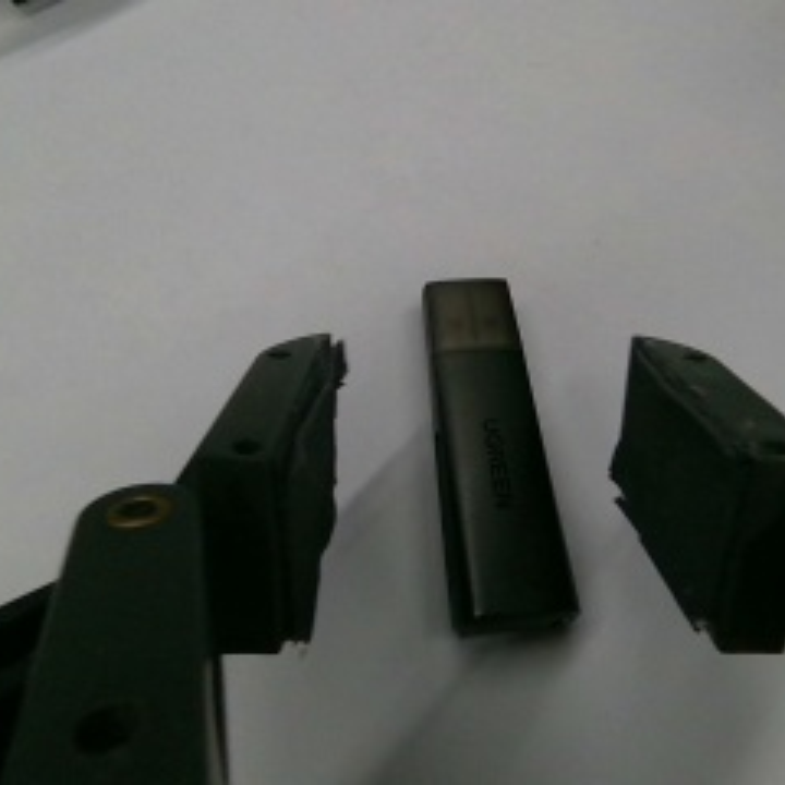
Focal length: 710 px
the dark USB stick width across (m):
0.016
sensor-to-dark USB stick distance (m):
0.105
